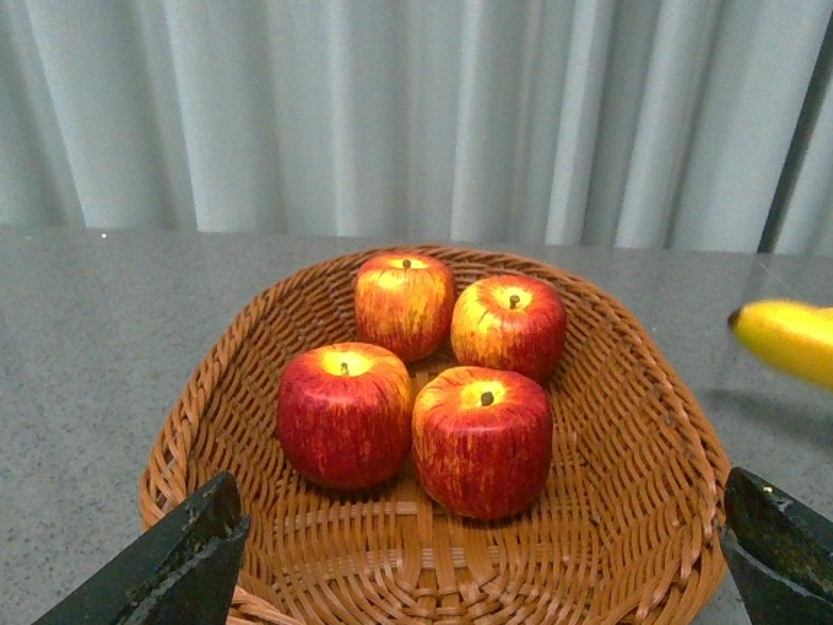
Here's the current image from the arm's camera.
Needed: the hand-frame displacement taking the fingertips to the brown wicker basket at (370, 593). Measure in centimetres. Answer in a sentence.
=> The gripper-frame move from the fingertips to the brown wicker basket is 3.0 centimetres to the left, 13.7 centimetres down and 8.2 centimetres forward.
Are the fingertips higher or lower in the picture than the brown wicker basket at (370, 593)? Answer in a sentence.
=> The fingertips are higher in the picture.
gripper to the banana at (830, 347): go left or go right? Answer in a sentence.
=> Aligning the TCP with the banana at (830, 347) requires a shift to the right.
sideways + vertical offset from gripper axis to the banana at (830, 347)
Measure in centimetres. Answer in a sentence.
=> To line the gripper up with the banana at (830, 347) in its own frame, it should move 19.9 centimetres to the right and 7.2 centimetres down.
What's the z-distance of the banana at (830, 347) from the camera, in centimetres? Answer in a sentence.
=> The distance between the lens and the banana at (830, 347) is 29.0 centimetres.
